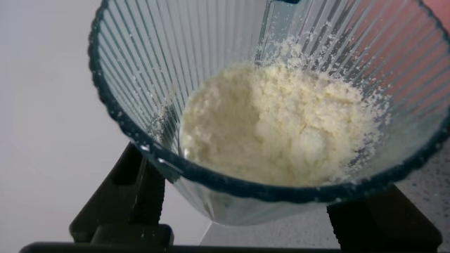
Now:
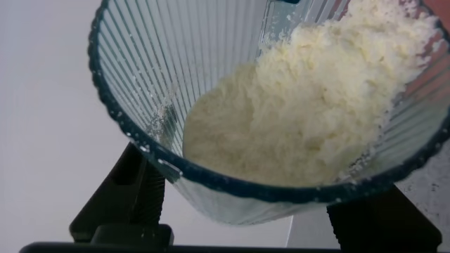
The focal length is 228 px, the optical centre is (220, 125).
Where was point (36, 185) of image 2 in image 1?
out of view
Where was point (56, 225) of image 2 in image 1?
out of view
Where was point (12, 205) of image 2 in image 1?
out of view
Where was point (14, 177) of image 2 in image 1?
out of view
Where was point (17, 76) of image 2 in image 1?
out of view
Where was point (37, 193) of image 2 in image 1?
out of view
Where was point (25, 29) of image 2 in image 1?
out of view
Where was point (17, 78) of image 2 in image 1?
out of view
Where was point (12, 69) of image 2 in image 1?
out of view
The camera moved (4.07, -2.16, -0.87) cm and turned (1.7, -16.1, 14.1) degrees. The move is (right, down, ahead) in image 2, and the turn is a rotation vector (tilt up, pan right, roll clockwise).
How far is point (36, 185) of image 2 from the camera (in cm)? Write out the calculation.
Same point in image 1: out of view, so can't triangulate
Depth ≈ 47.7 cm
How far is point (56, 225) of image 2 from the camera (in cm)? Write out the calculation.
Same point in image 1: out of view, so can't triangulate
Depth ≈ 50.7 cm
